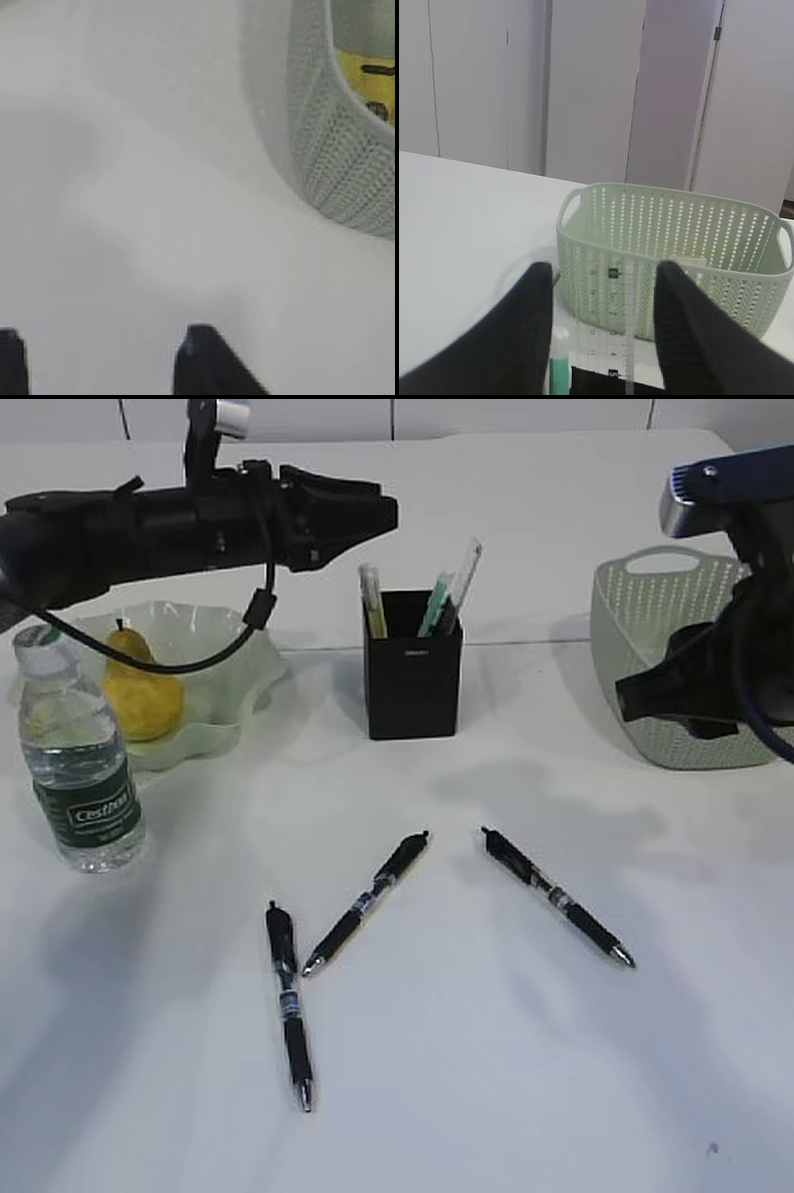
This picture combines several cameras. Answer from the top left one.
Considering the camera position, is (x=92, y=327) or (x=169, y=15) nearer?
(x=92, y=327)

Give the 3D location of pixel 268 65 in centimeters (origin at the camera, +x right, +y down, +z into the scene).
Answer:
(3.1, -5.8, 34.7)

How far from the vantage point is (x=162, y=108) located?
0.33 metres

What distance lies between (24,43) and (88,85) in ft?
0.11

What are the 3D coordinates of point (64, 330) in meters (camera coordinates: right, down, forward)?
(-0.049, 0.049, 0.285)

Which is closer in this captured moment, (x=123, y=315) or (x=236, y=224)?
(x=123, y=315)

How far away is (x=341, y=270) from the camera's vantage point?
12.24 inches

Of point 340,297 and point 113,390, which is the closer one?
point 113,390

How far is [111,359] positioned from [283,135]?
0.390 feet

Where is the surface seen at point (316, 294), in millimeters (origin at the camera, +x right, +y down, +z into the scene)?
(45, 37, 305)

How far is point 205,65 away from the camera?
0.34 meters

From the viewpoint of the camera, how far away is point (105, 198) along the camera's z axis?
30.9cm

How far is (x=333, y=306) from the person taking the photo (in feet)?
1.00

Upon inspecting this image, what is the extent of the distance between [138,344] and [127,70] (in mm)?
120

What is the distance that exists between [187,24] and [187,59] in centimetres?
1.9

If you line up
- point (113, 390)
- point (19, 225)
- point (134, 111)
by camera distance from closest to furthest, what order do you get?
point (113, 390) < point (19, 225) < point (134, 111)

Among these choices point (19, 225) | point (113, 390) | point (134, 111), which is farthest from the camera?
point (134, 111)

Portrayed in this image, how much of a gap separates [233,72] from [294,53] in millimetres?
51

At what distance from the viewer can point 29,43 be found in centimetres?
33.5

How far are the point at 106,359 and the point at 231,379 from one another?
0.626ft

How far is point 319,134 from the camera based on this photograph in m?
0.27

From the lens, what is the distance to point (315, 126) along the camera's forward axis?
265 millimetres

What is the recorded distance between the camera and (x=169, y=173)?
318 millimetres
